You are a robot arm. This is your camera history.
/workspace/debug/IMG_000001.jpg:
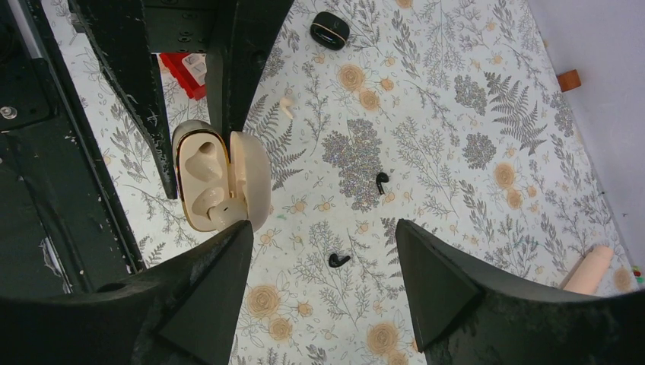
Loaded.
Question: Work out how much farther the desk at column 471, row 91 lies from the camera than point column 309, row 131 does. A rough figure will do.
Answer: 7cm

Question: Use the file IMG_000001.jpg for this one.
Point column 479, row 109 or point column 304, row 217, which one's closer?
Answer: point column 304, row 217

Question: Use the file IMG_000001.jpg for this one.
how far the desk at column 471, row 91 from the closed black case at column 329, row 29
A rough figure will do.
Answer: 25cm

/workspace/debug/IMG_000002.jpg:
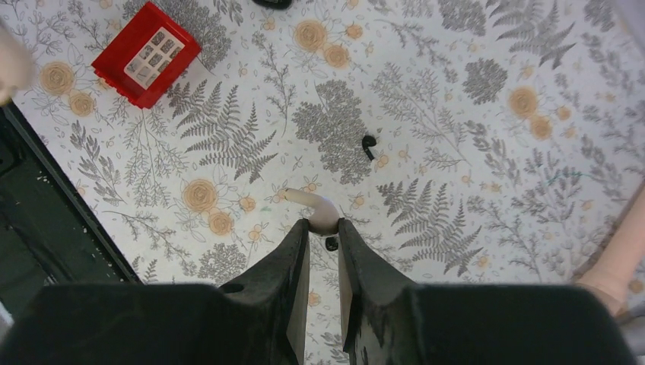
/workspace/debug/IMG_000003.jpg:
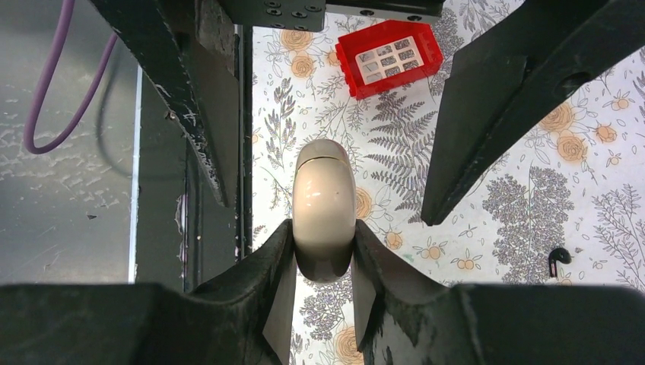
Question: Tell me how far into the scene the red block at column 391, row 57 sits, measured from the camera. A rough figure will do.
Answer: 38cm

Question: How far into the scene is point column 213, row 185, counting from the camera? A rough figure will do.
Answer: 13cm

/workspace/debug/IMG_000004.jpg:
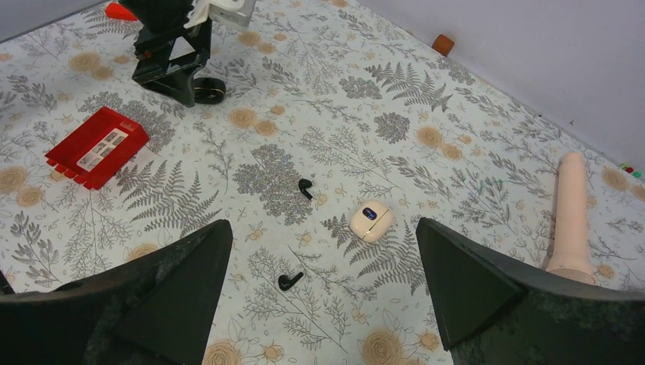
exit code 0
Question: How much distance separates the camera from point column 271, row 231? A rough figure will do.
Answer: 41cm

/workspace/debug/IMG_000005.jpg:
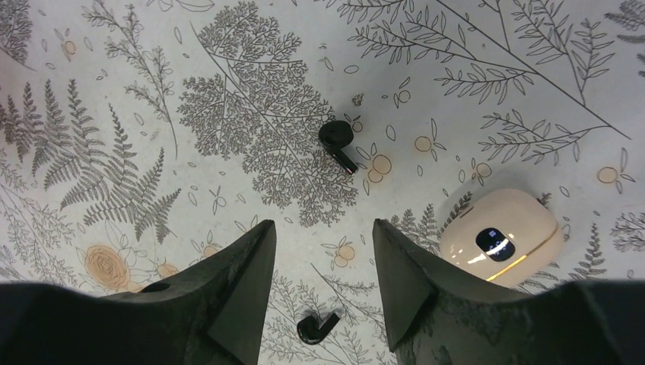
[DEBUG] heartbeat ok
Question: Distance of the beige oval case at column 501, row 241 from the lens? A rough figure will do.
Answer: 16cm

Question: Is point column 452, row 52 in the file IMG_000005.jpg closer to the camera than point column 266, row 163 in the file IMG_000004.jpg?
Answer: yes

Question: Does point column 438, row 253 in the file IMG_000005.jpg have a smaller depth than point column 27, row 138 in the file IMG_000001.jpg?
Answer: yes

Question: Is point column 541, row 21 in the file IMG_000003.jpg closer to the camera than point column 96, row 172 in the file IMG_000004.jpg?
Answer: yes

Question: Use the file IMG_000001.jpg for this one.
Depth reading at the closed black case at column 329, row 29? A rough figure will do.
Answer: 44cm

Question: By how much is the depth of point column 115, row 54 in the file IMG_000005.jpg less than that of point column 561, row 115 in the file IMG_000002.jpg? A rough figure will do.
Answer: 24cm

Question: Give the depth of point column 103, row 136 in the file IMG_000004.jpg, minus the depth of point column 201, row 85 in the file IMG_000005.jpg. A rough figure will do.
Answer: 27cm

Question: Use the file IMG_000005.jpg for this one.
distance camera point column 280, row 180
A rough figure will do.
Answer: 20cm

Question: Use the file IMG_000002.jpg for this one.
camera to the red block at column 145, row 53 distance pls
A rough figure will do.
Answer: 39cm

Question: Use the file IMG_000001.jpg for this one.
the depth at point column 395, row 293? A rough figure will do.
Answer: 46cm

